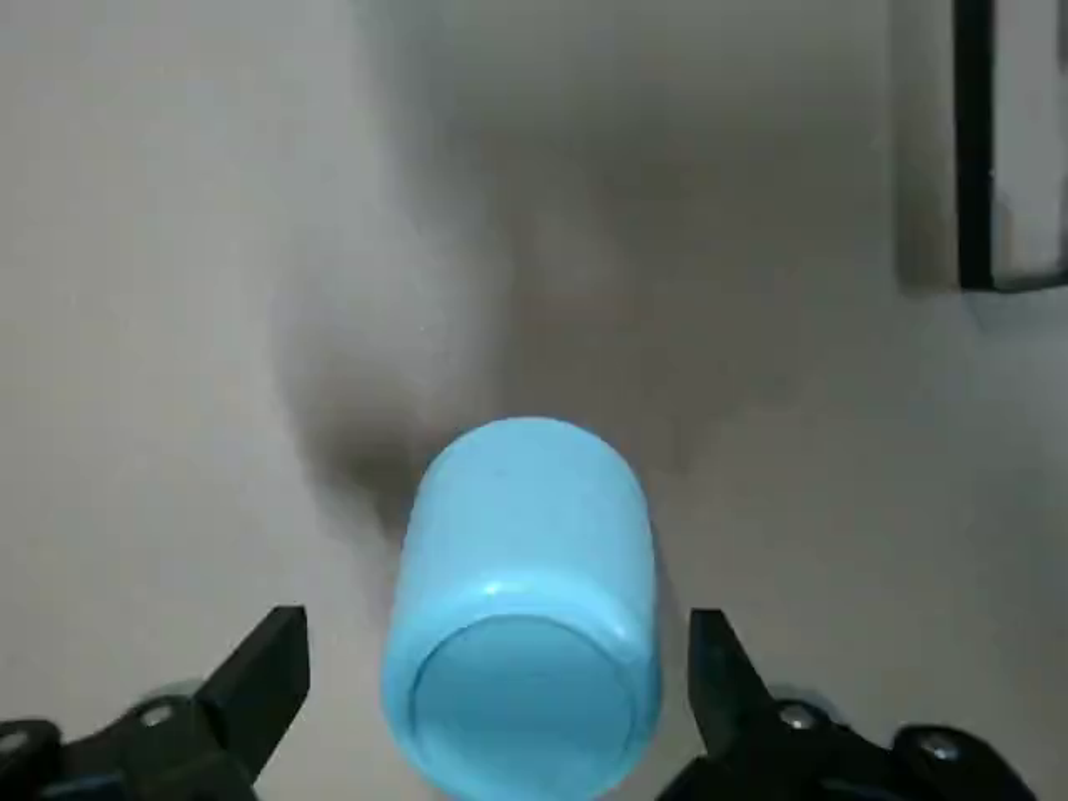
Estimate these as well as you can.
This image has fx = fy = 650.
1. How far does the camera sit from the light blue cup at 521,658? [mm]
121mm
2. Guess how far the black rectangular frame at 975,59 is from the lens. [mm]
172mm
